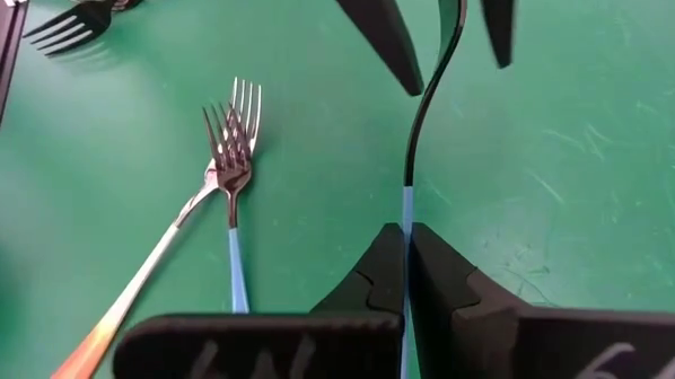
<question>do i go right to grab the thin blue fork handle located at (239, 296)? (Y/N)</question>
<answer>N.</answer>
<question>which way in the cam pic up or down so the jaws face the thin blue fork handle located at (239, 296)</question>
<answer>Should be down.</answer>
